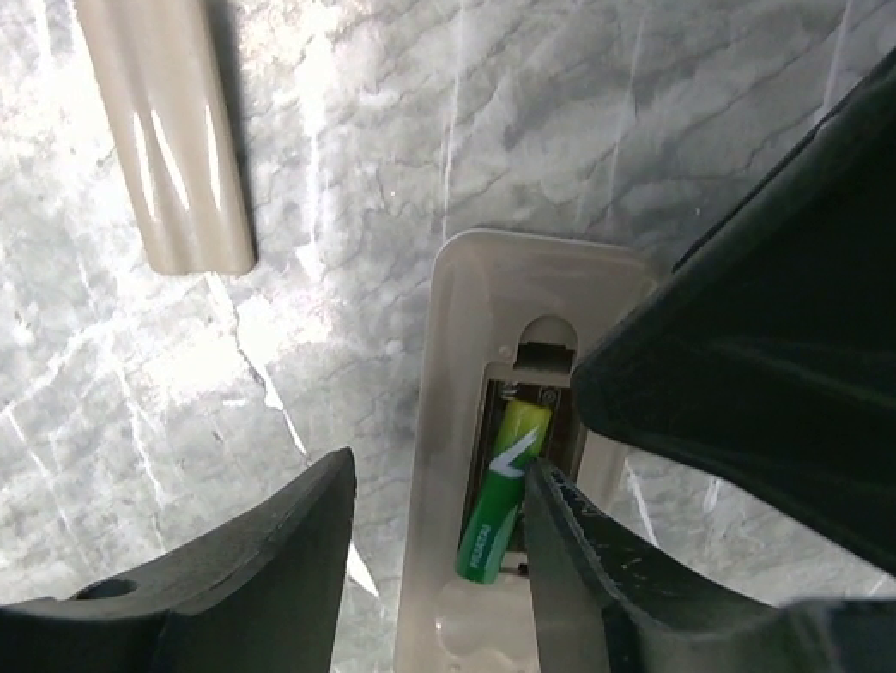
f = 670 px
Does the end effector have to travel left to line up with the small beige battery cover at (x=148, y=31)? Yes
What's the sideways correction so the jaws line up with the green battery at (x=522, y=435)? Right: 0.7 inches
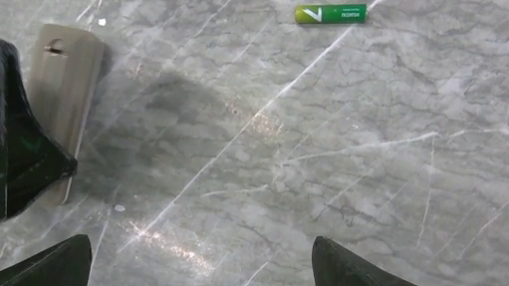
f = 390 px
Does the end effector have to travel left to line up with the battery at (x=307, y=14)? No
